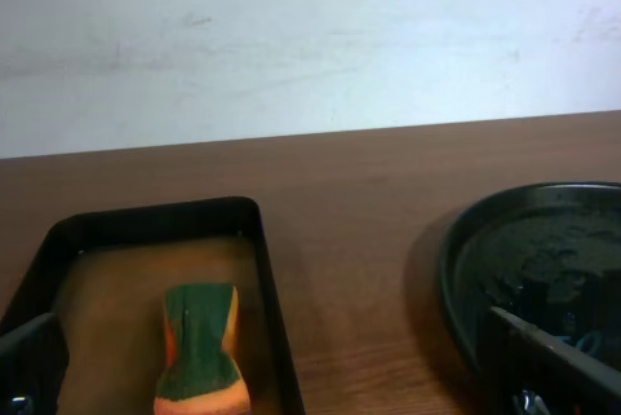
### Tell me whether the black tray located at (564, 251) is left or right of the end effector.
Right

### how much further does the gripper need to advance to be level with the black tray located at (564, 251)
About 23.6 cm

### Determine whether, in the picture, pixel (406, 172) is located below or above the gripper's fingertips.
Above

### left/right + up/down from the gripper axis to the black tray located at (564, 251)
Right 25.8 cm / down 14.2 cm

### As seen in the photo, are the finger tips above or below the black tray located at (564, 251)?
Below

